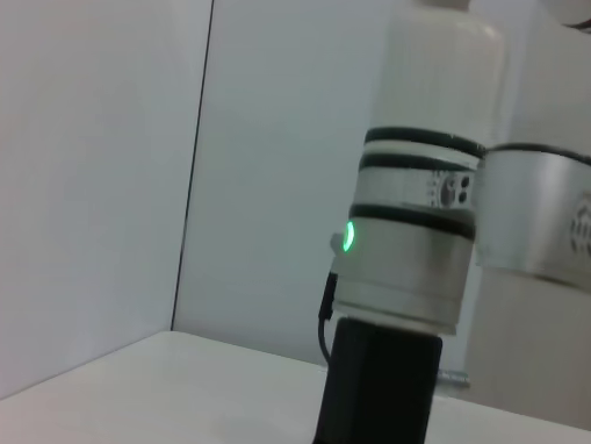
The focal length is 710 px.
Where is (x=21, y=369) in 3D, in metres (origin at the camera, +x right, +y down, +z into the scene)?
(-0.252, 0.135, 0.649)

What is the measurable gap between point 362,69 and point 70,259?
42.3 cm

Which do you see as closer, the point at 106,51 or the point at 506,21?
the point at 106,51

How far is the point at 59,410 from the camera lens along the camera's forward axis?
2.090ft

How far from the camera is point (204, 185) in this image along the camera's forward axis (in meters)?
0.92

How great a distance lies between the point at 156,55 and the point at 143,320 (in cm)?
31.5

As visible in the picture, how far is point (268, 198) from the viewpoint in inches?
35.88

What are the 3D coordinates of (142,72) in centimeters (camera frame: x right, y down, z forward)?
(-16.4, -15.9, 76.4)

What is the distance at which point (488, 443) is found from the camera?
716 millimetres

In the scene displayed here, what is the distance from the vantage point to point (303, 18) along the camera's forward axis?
2.921ft

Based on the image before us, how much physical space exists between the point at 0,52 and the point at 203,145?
0.38 meters

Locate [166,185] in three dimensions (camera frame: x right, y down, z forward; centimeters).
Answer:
(-15.7, -4.4, 86.1)

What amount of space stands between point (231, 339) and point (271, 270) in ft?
0.35

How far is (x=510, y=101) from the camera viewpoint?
870mm

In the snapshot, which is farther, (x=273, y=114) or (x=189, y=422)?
(x=273, y=114)

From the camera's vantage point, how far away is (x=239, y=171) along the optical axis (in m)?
0.92

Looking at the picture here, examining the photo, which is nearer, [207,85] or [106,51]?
[106,51]

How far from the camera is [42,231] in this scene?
2.108ft

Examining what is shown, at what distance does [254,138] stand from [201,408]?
366mm

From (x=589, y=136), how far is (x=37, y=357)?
162.2cm

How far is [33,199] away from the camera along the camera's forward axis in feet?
2.05
